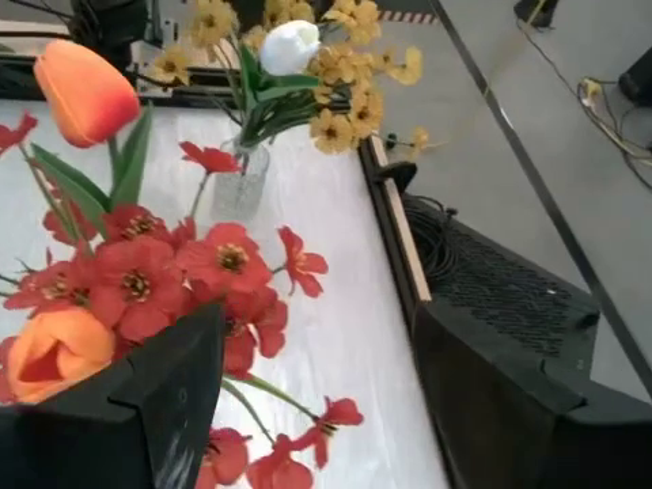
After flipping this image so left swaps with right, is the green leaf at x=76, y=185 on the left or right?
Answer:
Right
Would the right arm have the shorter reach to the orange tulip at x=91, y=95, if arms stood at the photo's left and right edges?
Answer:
No
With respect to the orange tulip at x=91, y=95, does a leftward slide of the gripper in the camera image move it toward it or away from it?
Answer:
Toward it
